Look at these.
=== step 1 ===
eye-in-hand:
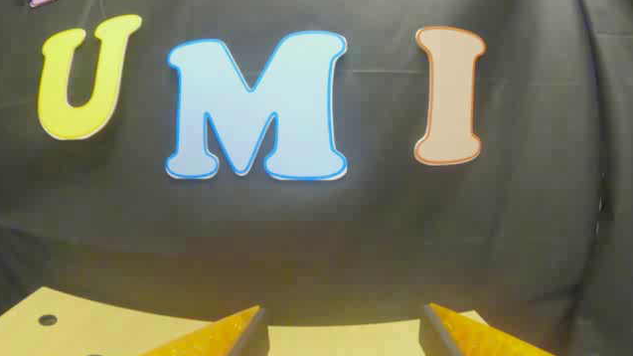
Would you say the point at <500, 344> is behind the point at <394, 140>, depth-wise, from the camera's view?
No
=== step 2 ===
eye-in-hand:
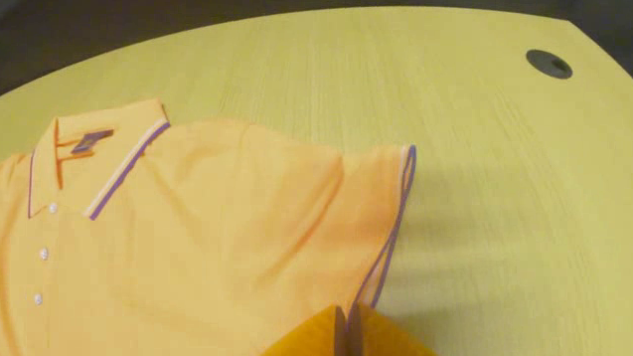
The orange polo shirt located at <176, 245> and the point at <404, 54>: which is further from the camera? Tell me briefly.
Looks like the point at <404, 54>.
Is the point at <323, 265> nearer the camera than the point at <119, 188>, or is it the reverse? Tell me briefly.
The point at <323, 265> is closer.
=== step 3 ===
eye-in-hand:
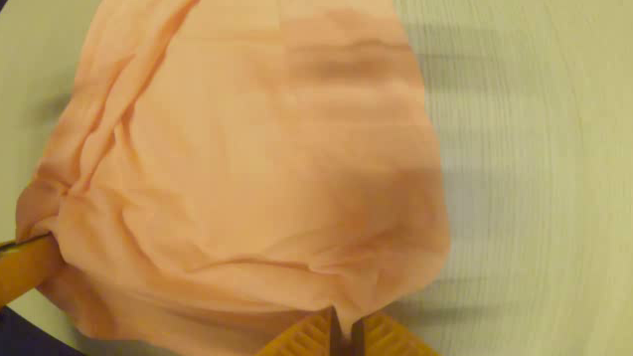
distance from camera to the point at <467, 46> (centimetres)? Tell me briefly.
I'd estimate 15.1 cm.
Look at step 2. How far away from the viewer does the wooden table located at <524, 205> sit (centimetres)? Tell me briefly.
Depth: 16.3 cm.
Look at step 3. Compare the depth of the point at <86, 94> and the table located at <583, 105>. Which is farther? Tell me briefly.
It's the point at <86, 94>.
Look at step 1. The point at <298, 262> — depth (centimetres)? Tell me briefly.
Depth: 60.0 cm.
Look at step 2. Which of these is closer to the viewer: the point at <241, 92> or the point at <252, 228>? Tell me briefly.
The point at <252, 228> is closer.
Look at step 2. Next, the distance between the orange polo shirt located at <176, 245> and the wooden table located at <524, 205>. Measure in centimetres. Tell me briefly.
approx 21.3 cm
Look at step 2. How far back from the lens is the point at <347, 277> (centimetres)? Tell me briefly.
About 15.7 cm.
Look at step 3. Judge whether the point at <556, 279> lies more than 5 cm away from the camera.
Yes
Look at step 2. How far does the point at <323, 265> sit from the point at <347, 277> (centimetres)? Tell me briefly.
My estimate is 1.5 cm.
